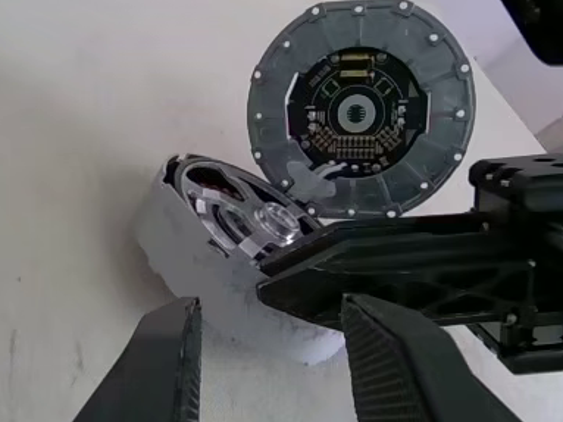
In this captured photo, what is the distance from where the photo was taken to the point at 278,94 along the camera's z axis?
0.221m

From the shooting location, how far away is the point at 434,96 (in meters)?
0.200

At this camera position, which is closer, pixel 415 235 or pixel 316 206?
pixel 415 235

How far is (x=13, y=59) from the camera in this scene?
0.773 ft

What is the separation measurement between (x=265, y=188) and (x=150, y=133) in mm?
69

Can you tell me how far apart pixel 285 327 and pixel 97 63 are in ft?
0.513

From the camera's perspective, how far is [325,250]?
0.169 metres

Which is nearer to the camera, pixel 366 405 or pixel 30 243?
pixel 366 405

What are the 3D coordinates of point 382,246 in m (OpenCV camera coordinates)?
(0.028, 0.010, 0.168)

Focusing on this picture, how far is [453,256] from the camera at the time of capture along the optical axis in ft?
0.544

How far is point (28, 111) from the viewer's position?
22.4cm

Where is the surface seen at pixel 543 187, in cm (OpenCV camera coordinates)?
(6.8, -0.6, 16.2)

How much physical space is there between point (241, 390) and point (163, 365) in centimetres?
14.3

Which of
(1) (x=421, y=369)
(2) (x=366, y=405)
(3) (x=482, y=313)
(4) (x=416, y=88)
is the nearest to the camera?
(1) (x=421, y=369)

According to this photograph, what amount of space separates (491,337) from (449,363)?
10.7cm

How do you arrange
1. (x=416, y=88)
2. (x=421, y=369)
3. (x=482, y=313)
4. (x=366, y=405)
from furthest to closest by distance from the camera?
(x=416, y=88) → (x=482, y=313) → (x=366, y=405) → (x=421, y=369)

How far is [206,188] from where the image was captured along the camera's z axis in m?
0.204

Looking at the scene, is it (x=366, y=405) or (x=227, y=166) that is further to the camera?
(x=227, y=166)

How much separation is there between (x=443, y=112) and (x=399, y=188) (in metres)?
0.032

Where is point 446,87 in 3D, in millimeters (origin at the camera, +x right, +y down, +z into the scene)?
(53, -40, 200)

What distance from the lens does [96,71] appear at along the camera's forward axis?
262 mm

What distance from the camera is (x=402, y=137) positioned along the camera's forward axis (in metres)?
0.208
